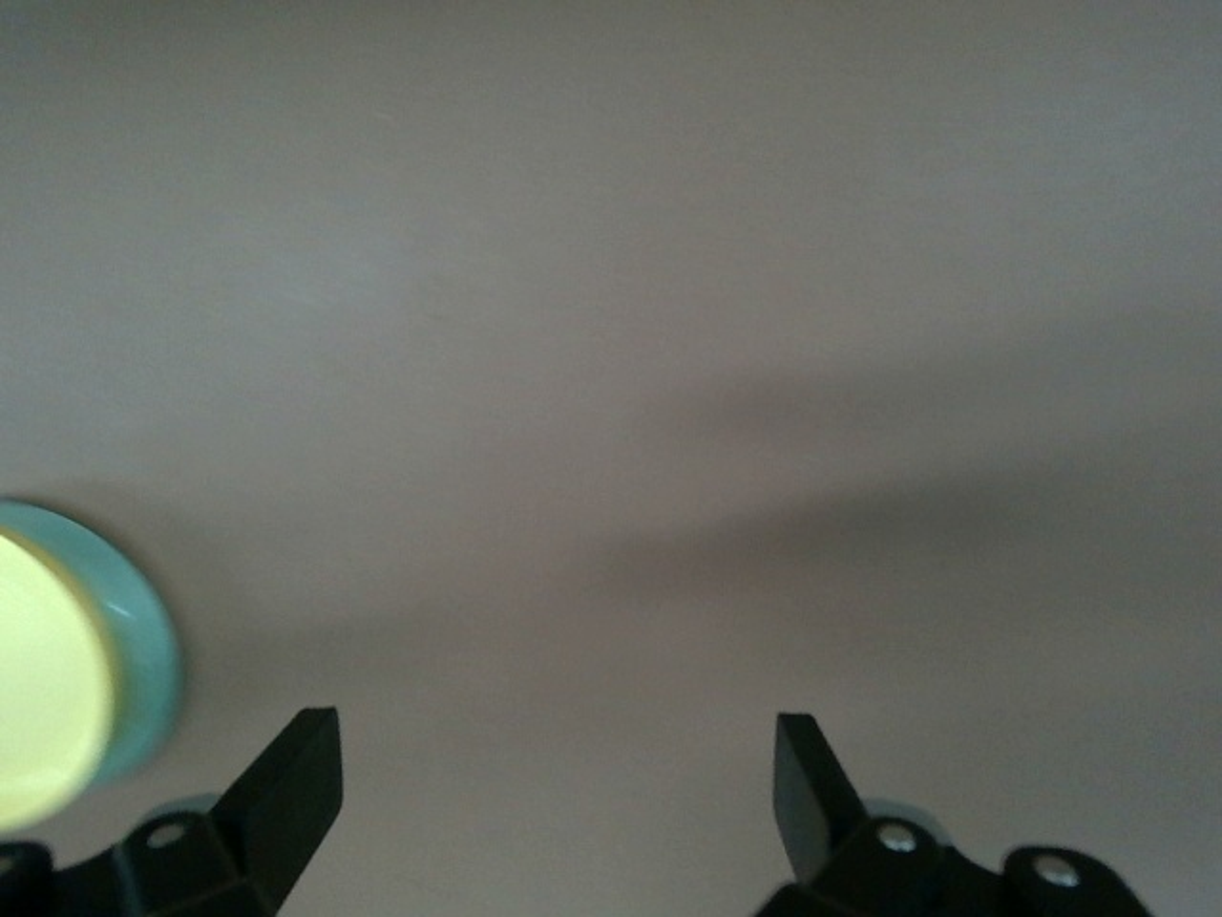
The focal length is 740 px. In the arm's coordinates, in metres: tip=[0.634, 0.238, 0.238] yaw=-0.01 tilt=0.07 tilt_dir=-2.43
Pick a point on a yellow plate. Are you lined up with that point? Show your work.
Yellow plate: pixel (58, 673)
Spot straight below the gripper: (615, 499)
Offset right in the picture ≈ -0.288 m
Offset up in the picture ≈ -0.083 m
Picture right, in the arm's axes = (cos(yaw), sin(yaw)) = (cos(-0.01), sin(-0.01)) = (1.000, -0.010)
Picture up, in the arm's axes = (-sin(yaw), cos(yaw)) = (0.010, 1.000)
Move = offset right × picture right + offset up × picture up = -0.288 × (1.000, -0.010) + (-0.083) × (0.010, 1.000) = (-0.289, -0.080) m
Goal = tip + move = (0.634, 0.238) + (-0.289, -0.080) = (0.345, 0.158) m
Distance to move = √((-0.289)² + (-0.080)²) = 0.300 m
Lined up (within 0.02 m)? 0.300 ≥ 0.02, so no
